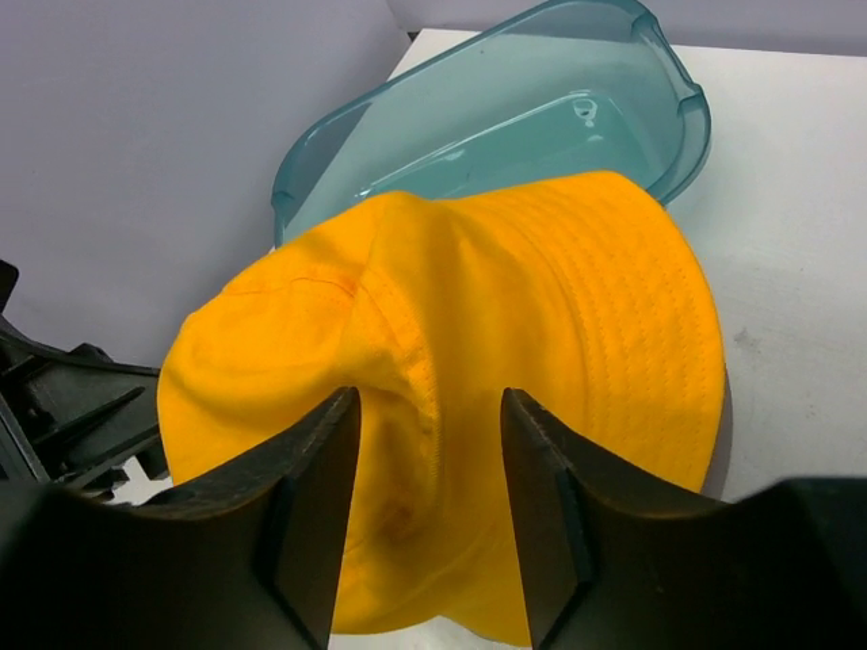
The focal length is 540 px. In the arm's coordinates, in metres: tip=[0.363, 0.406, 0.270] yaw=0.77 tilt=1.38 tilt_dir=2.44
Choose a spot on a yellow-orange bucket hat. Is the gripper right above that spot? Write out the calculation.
Yellow-orange bucket hat: at (561, 290)
Going straight down, the gripper lands at: (420, 390)
Offset right in the picture ≈ 0.035 m
Offset up in the picture ≈ 0.045 m
Picture right, in the arm's axes = (cos(yaw), sin(yaw)) = (cos(0.77), sin(0.77)) = (0.718, 0.696)
Picture up, in the arm's axes = (-sin(yaw), cos(yaw)) = (-0.696, 0.718)
Move = offset right · picture right + offset up · picture up = 0.035 · (0.718, 0.696) + 0.045 · (-0.696, 0.718) = (-0.006, 0.057) m
Target = tip + move = (0.363, 0.406) + (-0.006, 0.057) = (0.357, 0.463) m
Length of the move = √((-0.006)² + 0.057²) = 0.057 m
Lined up (within 0.02 m)? 0.057 ≥ 0.02, so no
